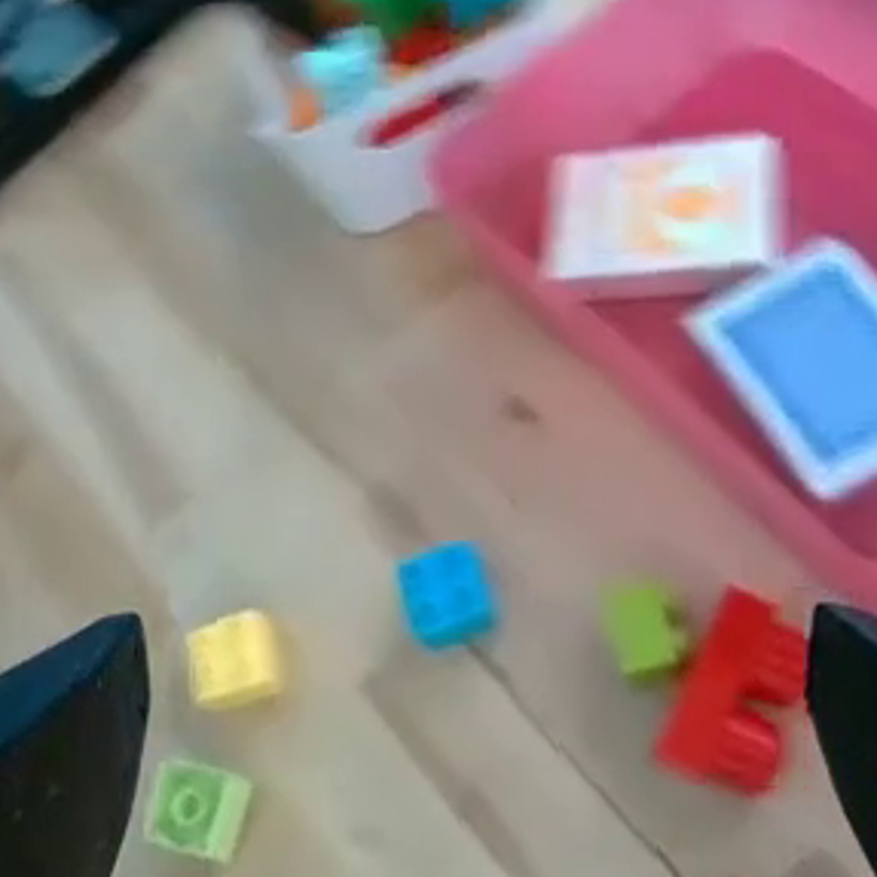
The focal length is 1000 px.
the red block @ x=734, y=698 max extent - 61 mm
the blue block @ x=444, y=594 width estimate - 38 mm
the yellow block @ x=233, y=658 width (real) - 39 mm
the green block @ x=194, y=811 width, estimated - 36 mm
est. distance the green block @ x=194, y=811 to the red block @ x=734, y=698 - 208 mm
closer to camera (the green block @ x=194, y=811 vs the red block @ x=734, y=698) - The red block
